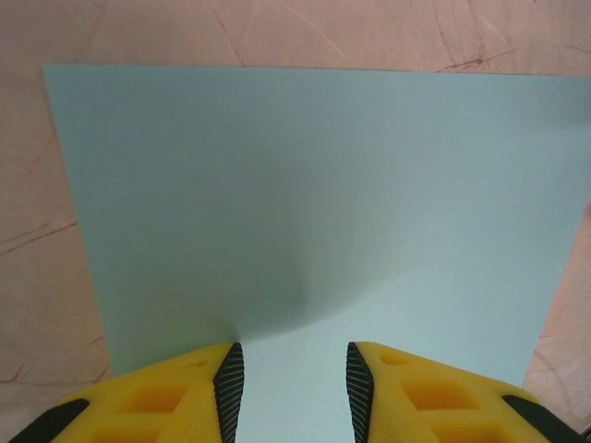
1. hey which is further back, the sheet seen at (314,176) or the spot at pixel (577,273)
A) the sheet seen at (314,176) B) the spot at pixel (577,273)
B
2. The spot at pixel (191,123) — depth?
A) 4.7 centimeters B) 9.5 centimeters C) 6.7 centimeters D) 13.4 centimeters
C
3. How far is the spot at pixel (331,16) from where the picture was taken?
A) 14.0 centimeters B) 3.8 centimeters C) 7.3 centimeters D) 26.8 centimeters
C
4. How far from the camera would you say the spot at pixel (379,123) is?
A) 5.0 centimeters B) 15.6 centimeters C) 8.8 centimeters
C
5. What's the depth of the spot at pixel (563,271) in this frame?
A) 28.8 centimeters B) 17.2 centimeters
B
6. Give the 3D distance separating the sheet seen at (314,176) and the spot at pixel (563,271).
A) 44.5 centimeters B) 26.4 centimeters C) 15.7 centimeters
C
